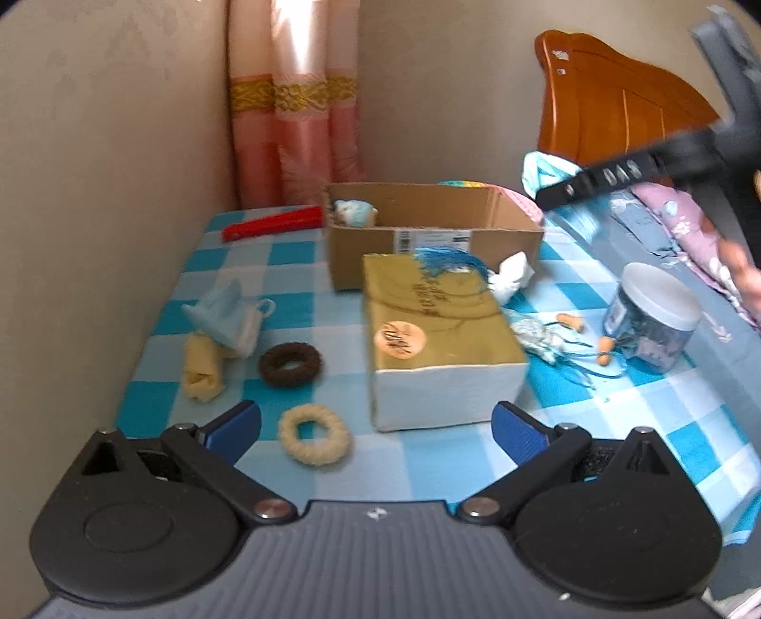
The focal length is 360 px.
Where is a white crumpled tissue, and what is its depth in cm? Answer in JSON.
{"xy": [512, 276], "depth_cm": 32.7}
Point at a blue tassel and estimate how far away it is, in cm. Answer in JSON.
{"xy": [447, 262], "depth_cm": 27.6}
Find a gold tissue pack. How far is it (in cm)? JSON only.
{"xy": [438, 333], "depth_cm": 21.4}
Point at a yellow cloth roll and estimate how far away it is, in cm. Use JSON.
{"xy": [204, 375], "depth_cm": 23.6}
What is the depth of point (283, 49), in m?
0.423
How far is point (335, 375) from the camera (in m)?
0.265
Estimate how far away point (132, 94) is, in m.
0.216
